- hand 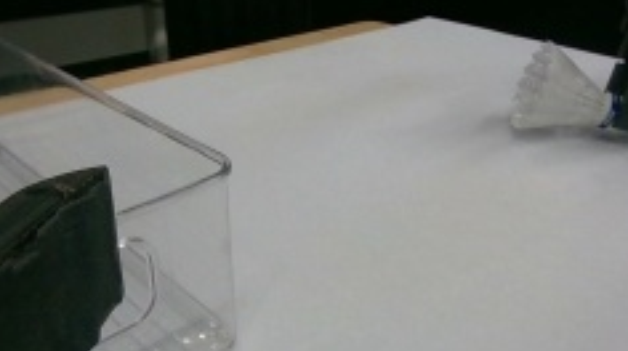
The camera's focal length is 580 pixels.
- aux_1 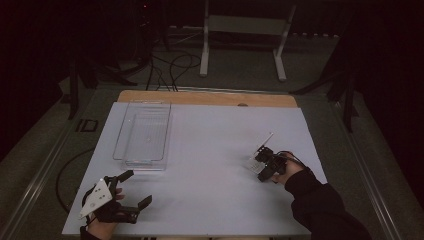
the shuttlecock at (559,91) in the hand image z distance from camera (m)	0.41
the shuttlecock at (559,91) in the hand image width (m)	0.05
